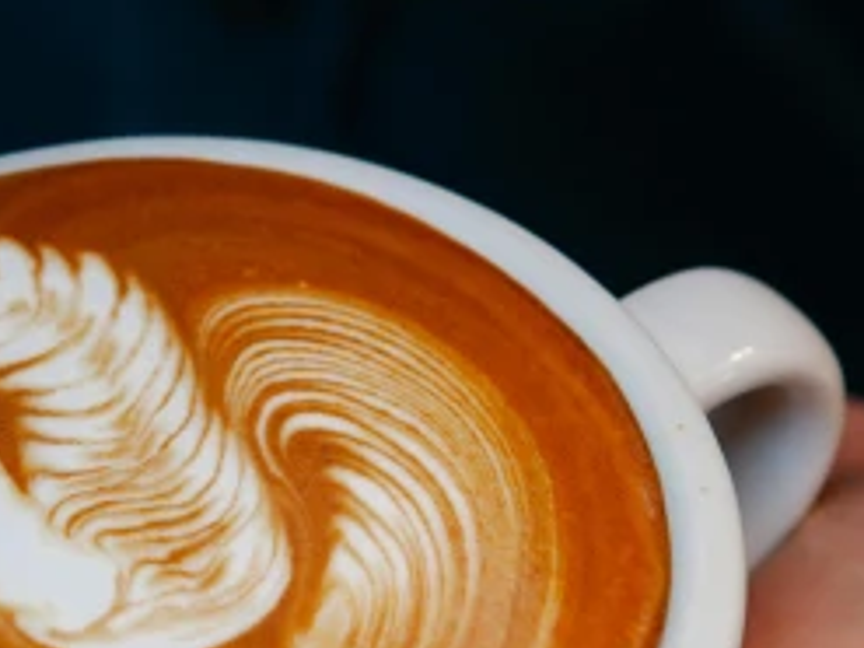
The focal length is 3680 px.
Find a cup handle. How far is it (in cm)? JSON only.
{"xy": [753, 390], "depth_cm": 39.9}
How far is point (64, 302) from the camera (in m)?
0.39
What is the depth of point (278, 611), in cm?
36.4
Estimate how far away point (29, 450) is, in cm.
38.1
